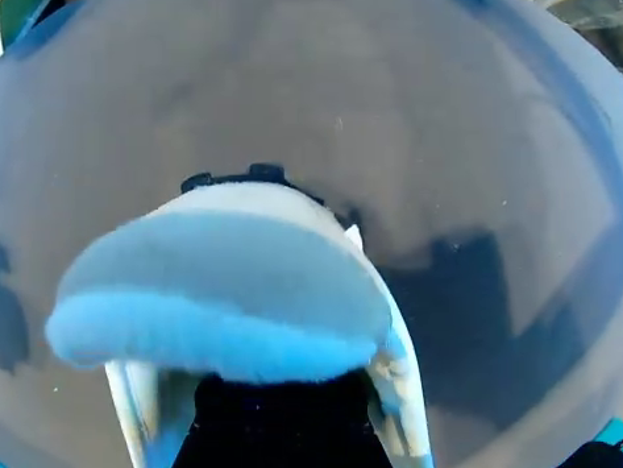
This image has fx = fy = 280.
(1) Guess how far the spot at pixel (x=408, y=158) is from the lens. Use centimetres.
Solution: 14.8 cm
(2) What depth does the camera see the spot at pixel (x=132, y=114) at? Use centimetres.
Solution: 13.7 cm
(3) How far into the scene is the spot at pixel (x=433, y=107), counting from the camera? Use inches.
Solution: 5.9 in
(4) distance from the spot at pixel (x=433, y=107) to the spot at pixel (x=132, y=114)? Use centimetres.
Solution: 19.0 cm
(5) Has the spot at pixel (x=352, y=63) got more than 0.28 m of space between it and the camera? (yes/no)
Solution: no
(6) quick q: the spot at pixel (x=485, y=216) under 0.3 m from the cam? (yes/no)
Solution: yes
